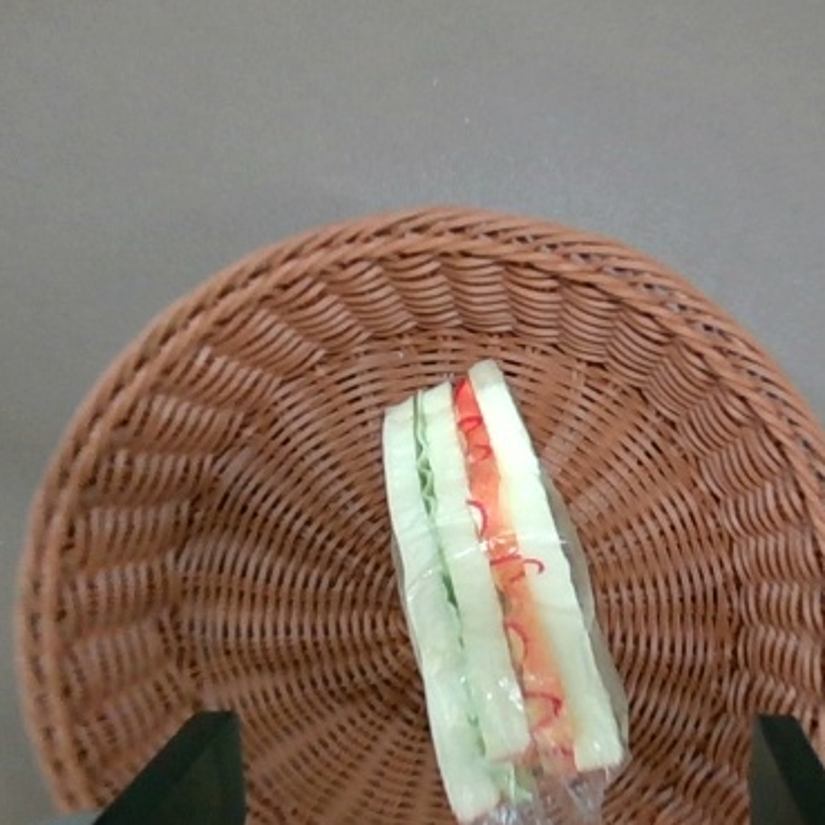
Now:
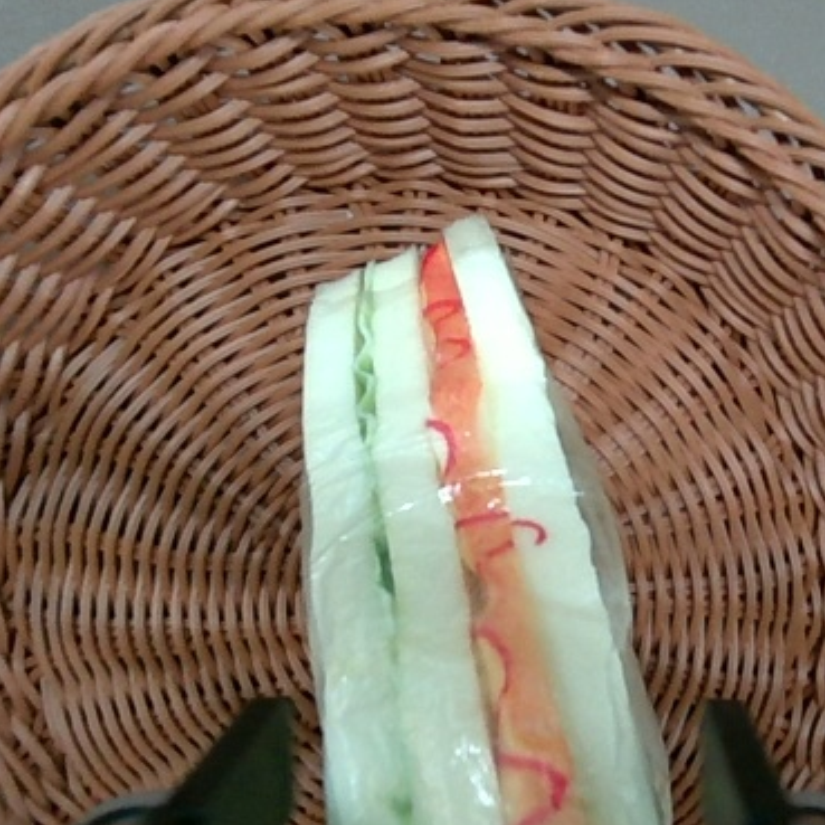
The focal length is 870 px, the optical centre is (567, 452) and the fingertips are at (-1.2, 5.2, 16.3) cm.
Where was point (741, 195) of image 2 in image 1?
[658, 340]
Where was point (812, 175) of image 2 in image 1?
[703, 329]
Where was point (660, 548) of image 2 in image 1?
[622, 569]
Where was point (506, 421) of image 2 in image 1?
[516, 499]
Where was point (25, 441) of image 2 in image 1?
[188, 518]
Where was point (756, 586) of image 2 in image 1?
[691, 592]
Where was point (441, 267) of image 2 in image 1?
[468, 395]
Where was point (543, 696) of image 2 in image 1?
[546, 657]
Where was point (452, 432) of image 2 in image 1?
[484, 508]
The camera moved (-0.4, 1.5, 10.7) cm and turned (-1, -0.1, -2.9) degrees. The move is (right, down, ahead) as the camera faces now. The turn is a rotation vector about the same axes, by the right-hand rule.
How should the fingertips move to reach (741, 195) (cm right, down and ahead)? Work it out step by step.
Same point in image 1: (658, 340)
Lens distortion: small
Corrected for the turn = (658, 340) rotated by (1, 0.1, 2.9) degrees = (666, 329)
Parallax in y = 329 - 195 = 134 px
Pixels from centre = 329 - 452 = -123 px
Depth = (focal length · move down - pixels from centre · move ahead) / parallax = (870 · 1.5 - (-123) · 10.7) / 134 = (1305 - (-1316.1)) / 134 = 2621.1 / 134 = 19.6 cm
Right of the camera = (x - centre x) · depth / focal length = (741 - 567) · 19.6 / 870 = 3.9 cm
Down from the camera = (y - centre y) · depth / focal length = (195 - 452) · 19.6 / 870 = -5.8 cm
From the fingertips = (right, down, depth) - fingertips = (3.9, -5.8, 19.6) - (-1.2, 5.2, 16.3) = (5.1, -11.0, 3.3) cm
Would the fingertips close on that exact spot? no
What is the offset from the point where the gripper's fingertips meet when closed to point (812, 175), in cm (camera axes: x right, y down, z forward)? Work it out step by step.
Same point in image 1: (703, 329)
Lens distortion: small
Corrected for the turn = (703, 329) rotated by (1, 0.1, 2.9) degrees = (711, 321)
Parallax in y = 321 - 175 = 146 px
Pixels from centre = 321 - 452 = -131 px
Depth = (focal length · move down - pixels from centre · move ahead) / parallax = (870 · 1.5 - (-131) · 10.7) / 146 = (1305 - (-1401.7)) / 146 = 2706.7 / 146 = 18.5 cm
Right of the camera = (x - centre x) · depth / focal length = (812 - 567) · 18.5 / 870 = 5.2 cm
Down from the camera = (y - centre y) · depth / focal length = (175 - 452) · 18.5 / 870 = -5.9 cm
From the fingertips = (right, down, depth) - fingertips = (5.2, -5.9, 18.5) - (-1.2, 5.2, 16.3) = (6.4, -11.1, 2.2) cm
Would the fingertips close on that exact spot? no
